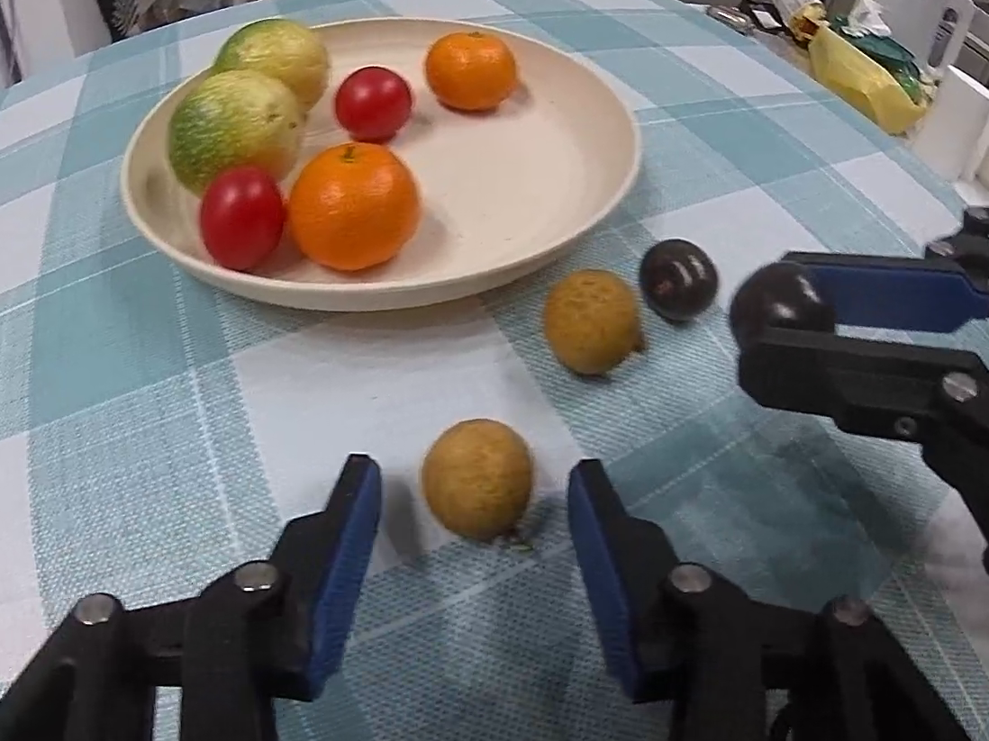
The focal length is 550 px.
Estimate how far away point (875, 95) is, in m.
0.538
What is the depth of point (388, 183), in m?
0.179
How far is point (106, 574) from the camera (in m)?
0.124
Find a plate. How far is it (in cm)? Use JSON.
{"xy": [521, 179], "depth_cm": 23.9}
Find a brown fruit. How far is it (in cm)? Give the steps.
Pixel: (590, 310)
Opposite edges: (564, 279), (621, 362)
Span in the image = √((621 - 564)² + (362 - 279)²) = 101 px
Real span ≈ 3.1 cm
Distance from the camera = focal length × real span / span in the image = 550 × 3.1 / 101 = 16.9 cm
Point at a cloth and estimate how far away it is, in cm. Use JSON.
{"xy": [25, 415], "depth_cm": 15.3}
